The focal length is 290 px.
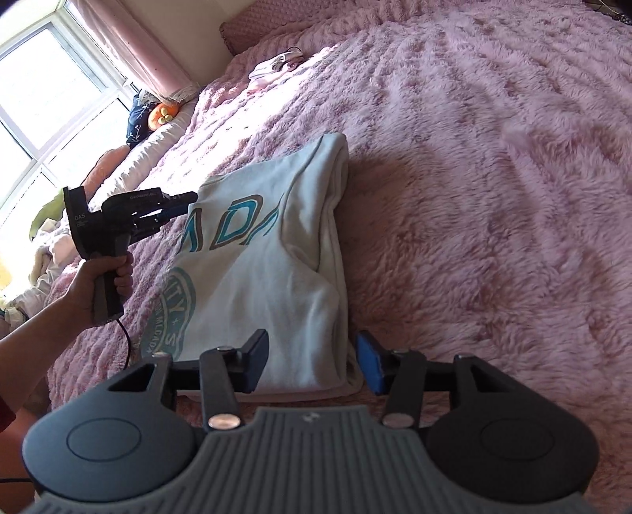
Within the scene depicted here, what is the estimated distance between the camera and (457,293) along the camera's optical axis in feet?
0.534

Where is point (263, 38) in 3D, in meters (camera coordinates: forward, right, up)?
(1.552, -0.328, 1.529)

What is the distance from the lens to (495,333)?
13.7cm

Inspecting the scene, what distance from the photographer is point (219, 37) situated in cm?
166.7

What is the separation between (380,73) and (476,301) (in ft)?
1.734

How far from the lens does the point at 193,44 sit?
1469 mm

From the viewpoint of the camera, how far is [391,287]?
0.192 metres

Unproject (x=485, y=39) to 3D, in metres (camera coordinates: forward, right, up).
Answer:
(0.369, 0.333, 0.434)

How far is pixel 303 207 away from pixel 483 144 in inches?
6.90

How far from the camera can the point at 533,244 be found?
0.483 ft

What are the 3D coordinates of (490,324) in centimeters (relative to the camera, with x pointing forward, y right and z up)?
(14.1, 9.9, -3.3)

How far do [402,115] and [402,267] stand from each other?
226 millimetres

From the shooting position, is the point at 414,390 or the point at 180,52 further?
the point at 180,52

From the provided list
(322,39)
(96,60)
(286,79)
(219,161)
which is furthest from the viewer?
(96,60)

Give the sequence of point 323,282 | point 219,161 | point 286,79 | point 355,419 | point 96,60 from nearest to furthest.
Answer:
point 355,419 < point 323,282 < point 219,161 < point 286,79 < point 96,60

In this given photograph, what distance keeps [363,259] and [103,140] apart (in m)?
2.432

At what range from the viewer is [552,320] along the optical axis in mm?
119

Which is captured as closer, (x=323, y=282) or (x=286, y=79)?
(x=323, y=282)

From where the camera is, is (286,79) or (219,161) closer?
(219,161)

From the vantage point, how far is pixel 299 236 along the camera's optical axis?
22.2 cm

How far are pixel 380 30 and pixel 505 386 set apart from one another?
50.78 inches

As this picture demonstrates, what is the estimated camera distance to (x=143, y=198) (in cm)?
34.9

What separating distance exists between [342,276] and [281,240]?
0.054 meters
